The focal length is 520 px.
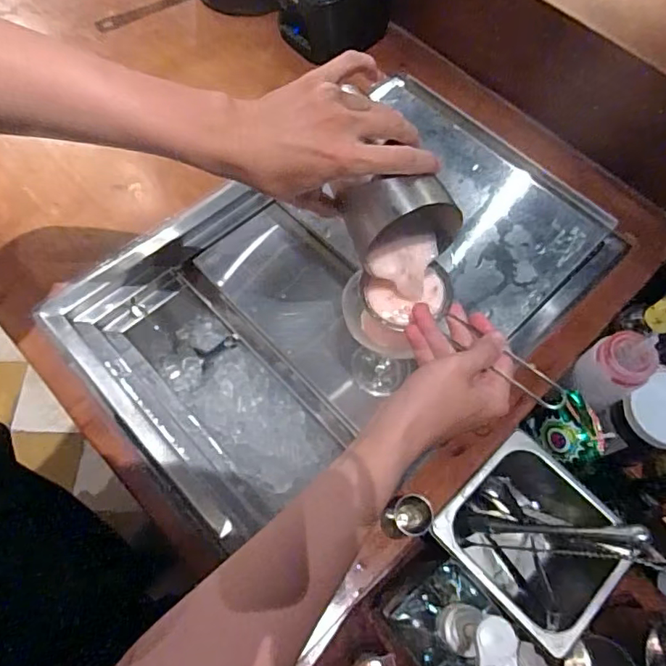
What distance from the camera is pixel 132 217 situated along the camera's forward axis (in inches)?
27.29

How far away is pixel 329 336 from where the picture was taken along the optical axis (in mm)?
646

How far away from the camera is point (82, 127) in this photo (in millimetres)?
353

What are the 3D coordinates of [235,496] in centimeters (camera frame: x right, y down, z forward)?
(-10.6, 17.8, 57.0)

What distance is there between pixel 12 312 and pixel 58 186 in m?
0.192

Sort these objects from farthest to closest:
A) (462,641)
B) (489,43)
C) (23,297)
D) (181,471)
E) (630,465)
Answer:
1. (489,43)
2. (630,465)
3. (23,297)
4. (181,471)
5. (462,641)

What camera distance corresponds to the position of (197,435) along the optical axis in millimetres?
615

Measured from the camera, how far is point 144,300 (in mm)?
672

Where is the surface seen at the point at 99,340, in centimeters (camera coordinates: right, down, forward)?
(-28.4, 0.9, 63.6)

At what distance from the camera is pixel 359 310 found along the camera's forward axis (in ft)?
1.653

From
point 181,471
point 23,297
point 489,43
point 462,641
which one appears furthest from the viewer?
point 489,43

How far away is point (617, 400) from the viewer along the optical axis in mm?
614

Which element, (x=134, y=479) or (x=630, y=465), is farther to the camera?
(x=630, y=465)

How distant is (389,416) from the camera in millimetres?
380

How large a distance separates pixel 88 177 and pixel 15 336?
24.3 centimetres

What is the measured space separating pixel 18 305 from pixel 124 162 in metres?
0.242

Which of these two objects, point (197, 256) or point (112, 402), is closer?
point (112, 402)

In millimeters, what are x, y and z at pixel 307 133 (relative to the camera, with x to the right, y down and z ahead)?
(-18, -141, 371)

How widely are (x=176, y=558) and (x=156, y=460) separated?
0.336 feet

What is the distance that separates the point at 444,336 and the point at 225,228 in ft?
1.255

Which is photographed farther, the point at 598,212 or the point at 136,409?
the point at 598,212

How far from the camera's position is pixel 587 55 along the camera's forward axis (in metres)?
0.692

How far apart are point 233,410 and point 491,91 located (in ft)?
2.030
